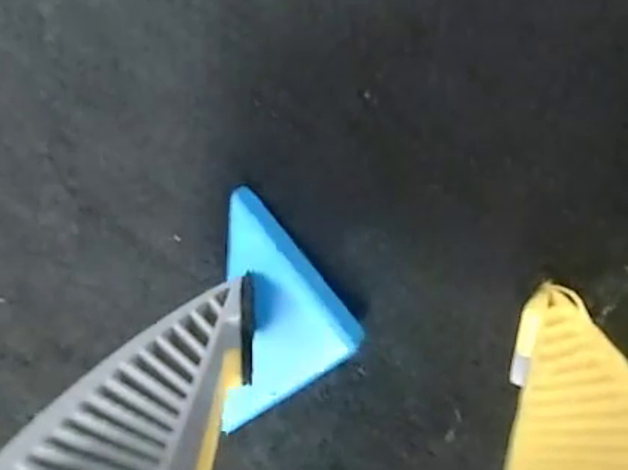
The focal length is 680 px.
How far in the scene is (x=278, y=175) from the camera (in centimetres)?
10.9

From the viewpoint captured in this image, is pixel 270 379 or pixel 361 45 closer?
pixel 361 45

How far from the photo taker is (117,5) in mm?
99

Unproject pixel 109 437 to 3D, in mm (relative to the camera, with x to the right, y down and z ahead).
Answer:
(-26, 26, 89)

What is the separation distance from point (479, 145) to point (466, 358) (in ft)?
0.127

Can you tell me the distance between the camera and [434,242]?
11.4 cm

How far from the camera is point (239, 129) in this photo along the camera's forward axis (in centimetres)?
10.6

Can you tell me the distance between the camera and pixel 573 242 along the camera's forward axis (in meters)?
0.114

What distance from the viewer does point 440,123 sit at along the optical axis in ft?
0.347

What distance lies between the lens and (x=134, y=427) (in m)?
0.090

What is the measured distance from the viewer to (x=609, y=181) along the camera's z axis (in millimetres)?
110

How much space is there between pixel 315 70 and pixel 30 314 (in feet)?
0.215

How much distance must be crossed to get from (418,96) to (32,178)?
0.064 meters

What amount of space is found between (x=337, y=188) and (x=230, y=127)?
0.065 feet

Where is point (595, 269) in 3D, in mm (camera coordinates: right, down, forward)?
(46, 6, 115)

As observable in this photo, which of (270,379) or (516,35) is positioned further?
(270,379)
